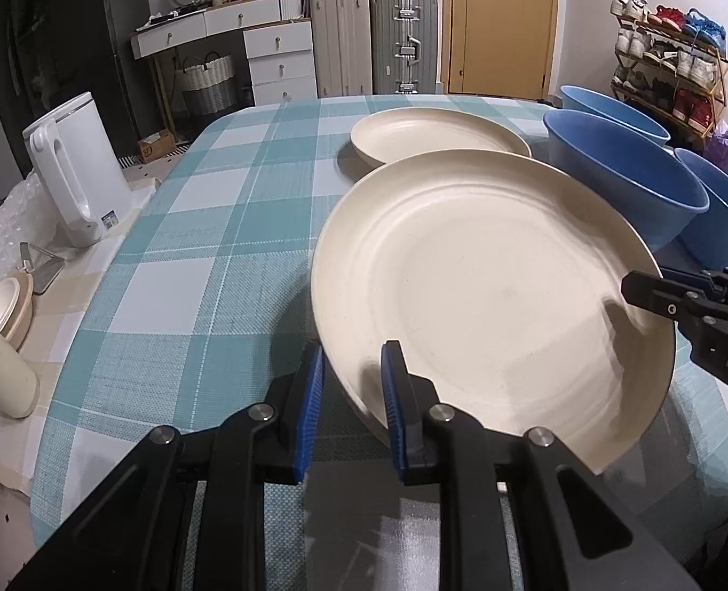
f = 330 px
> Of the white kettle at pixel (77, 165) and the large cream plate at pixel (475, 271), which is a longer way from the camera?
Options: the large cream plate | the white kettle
the white kettle
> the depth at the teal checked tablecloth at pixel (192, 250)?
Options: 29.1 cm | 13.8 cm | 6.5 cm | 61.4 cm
29.1 cm
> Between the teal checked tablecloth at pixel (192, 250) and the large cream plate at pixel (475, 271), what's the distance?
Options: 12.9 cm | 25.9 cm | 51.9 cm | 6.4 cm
25.9 cm
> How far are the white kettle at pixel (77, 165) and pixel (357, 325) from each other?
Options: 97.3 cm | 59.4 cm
59.4 cm
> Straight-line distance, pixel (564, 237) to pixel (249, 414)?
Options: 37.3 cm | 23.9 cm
23.9 cm
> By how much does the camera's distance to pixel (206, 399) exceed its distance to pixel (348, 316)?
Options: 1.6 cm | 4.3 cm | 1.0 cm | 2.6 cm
2.6 cm
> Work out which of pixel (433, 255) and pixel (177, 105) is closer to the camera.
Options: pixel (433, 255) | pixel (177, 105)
pixel (433, 255)
